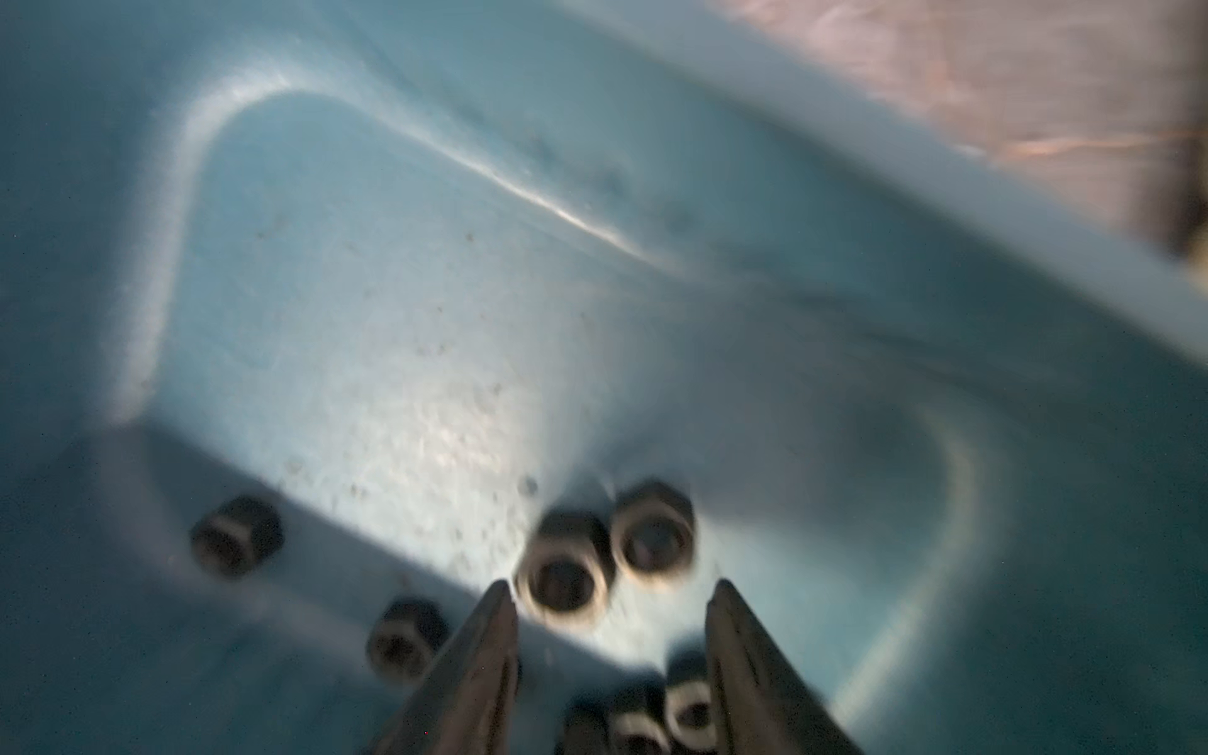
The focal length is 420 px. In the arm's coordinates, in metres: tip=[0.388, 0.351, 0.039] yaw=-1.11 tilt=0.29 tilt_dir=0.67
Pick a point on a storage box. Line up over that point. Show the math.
Storage box: pixel (392, 294)
Where the gripper would land: (609, 579)
Gap right in the picture: about -0.055 m
Gap up in the picture: about 0.064 m
Picture right, in the arm's axes = (cos(yaw), sin(yaw)) = (cos(-1.11), sin(-1.11)) = (0.445, -0.896)
Picture up, in the arm's axes = (-sin(yaw), cos(yaw)) = (0.896, 0.445)
Move = gap right * picture right + gap up * picture up = -0.055 * (0.445, -0.896) + 0.064 * (0.896, 0.445) = (0.033, 0.078) m
Target = tip + move = (0.388, 0.351) + (0.033, 0.078) = (0.421, 0.429) m
Distance to move = sqrt(0.033^2 + 0.078^2) = 0.085 m
Lined up before the move (within 0.02 m)? 0.085 >= 0.02, so no
